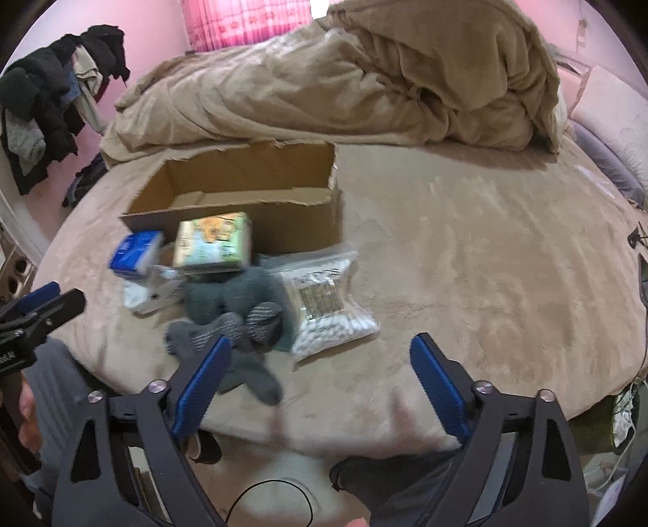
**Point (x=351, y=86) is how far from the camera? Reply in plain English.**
That's 342 millimeters.

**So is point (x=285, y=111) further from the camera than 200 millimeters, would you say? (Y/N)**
Y

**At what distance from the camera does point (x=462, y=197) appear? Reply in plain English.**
Roughly 299 millimeters.

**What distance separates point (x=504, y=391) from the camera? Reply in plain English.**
That's 158 millimeters.

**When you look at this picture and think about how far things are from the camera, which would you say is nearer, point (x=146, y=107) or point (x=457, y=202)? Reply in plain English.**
Point (x=457, y=202), it seems.

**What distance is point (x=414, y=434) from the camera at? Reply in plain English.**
About 159 millimeters.

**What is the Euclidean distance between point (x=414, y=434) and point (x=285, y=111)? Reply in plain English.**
489 millimeters or so.

